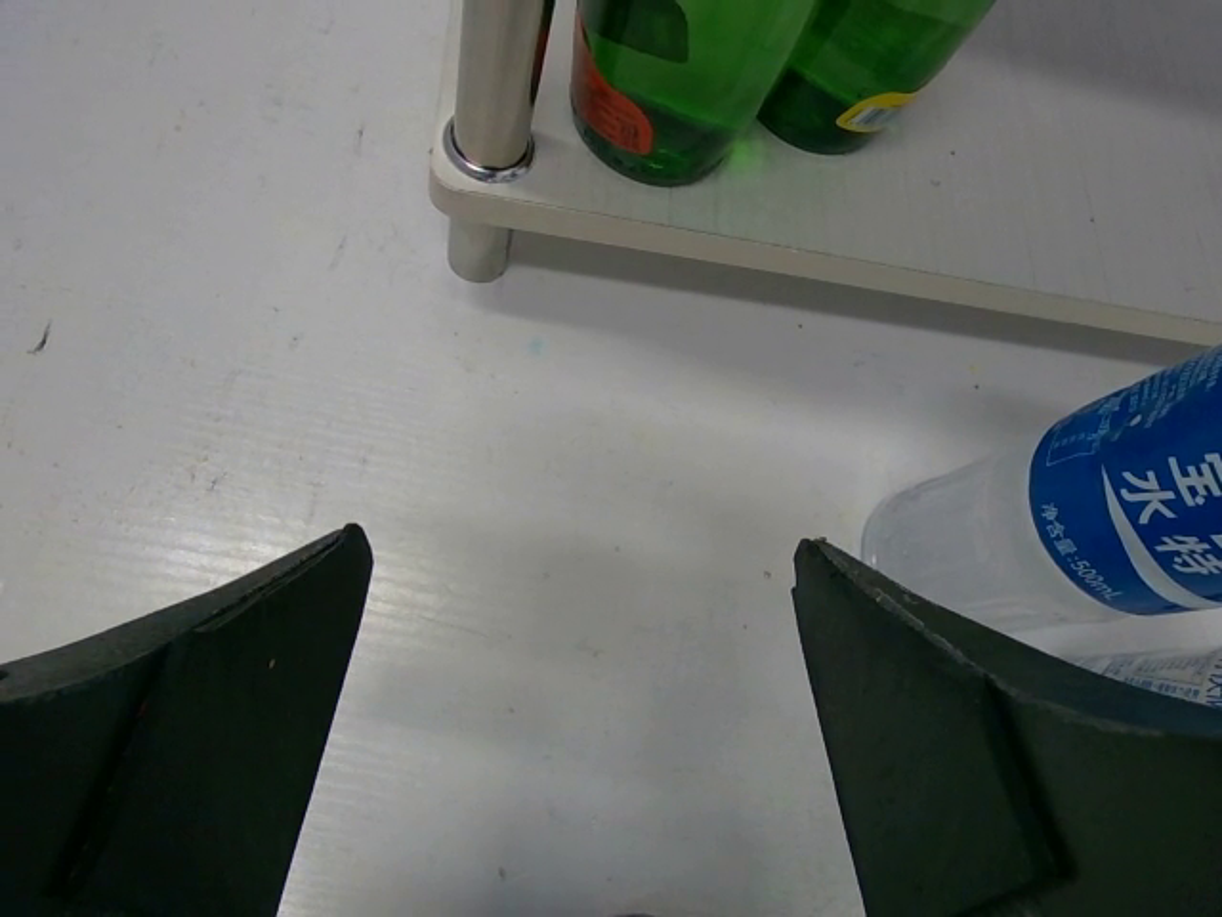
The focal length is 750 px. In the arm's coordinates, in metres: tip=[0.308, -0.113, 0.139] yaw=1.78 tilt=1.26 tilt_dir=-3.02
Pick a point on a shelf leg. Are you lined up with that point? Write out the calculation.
Shelf leg: pixel (503, 42)
Spot straight below the gripper: (499, 637)
Offset right in the picture: about -0.023 m
Offset up in the picture: about 0.143 m
Picture right, in the arm's axes = (cos(yaw), sin(yaw)) = (cos(1.78), sin(1.78)) = (-0.208, 0.978)
Picture up, in the arm's axes = (-sin(yaw), cos(yaw)) = (-0.978, -0.208)
Move = offset right * picture right + offset up * picture up = -0.023 * (-0.208, 0.978) + 0.143 * (-0.978, -0.208) = (-0.135, -0.052) m
Goal = tip + move = (0.308, -0.113) + (-0.135, -0.052) = (0.173, -0.165) m
Length of the move = sqrt((-0.135)^2 + (-0.052)^2) = 0.145 m
Lined up (within 0.02 m)? 0.145 >= 0.02, so no
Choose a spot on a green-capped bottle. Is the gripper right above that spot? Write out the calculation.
Green-capped bottle: pixel (673, 75)
Spot straight below the gripper: (499, 637)
Offset right in the picture: about 0.027 m
Offset up in the picture: about 0.147 m
Picture right, in the arm's axes = (cos(yaw), sin(yaw)) = (cos(1.78), sin(1.78)) = (-0.208, 0.978)
Picture up, in the arm's axes = (-sin(yaw), cos(yaw)) = (-0.978, -0.208)
Move = offset right * picture right + offset up * picture up = 0.027 * (-0.208, 0.978) + 0.147 * (-0.978, -0.208) = (-0.149, -0.004) m
Goal = tip + move = (0.308, -0.113) + (-0.149, -0.004) = (0.159, -0.117) m
Length of the move = sqrt((-0.149)^2 + (-0.004)^2) = 0.149 m
Lined up (within 0.02 m)? 0.149 >= 0.02, so no
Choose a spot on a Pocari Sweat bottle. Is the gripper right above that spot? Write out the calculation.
Pocari Sweat bottle: pixel (1089, 524)
Spot straight below the gripper: (499, 637)
Offset right in the picture: about 0.146 m
Offset up in the picture: about 0.022 m
Picture right, in the arm's axes = (cos(yaw), sin(yaw)) = (cos(1.78), sin(1.78)) = (-0.208, 0.978)
Picture up, in the arm's axes = (-sin(yaw), cos(yaw)) = (-0.978, -0.208)
Move = offset right * picture right + offset up * picture up = 0.146 * (-0.208, 0.978) + 0.022 * (-0.978, -0.208) = (-0.052, 0.138) m
Goal = tip + move = (0.308, -0.113) + (-0.052, 0.138) = (0.256, 0.025) m
Length of the move = sqrt((-0.052)^2 + 0.138^2) = 0.147 m
Lined up (within 0.02 m)? 0.147 >= 0.02, so no
